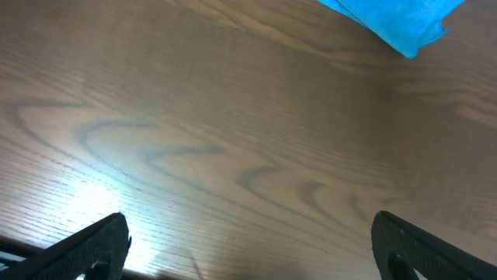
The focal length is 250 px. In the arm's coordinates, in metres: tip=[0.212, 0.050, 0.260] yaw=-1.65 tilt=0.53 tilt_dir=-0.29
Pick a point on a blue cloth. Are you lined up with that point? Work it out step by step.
Blue cloth: at (404, 20)
Where the gripper would land: (224, 179)
Offset right in the image ≈ 0.257 m
Offset up in the image ≈ 0.232 m
Image right, in the arm's axes = (cos(yaw), sin(yaw)) = (cos(-1.65), sin(-1.65)) = (-0.079, -0.997)
Image up, in the arm's axes = (-sin(yaw), cos(yaw)) = (0.997, -0.079)
Move = offset right * image right + offset up * image up = 0.257 * (-0.079, -0.997) + 0.232 * (0.997, -0.079) = (0.211, -0.275) m
Goal = tip + move = (0.212, 0.050) + (0.211, -0.275) = (0.423, -0.225) m
Distance to move = sqrt(0.211^2 + (-0.275)^2) = 0.347 m
Lined up (within 0.02 m)? 0.347 >= 0.02, so no
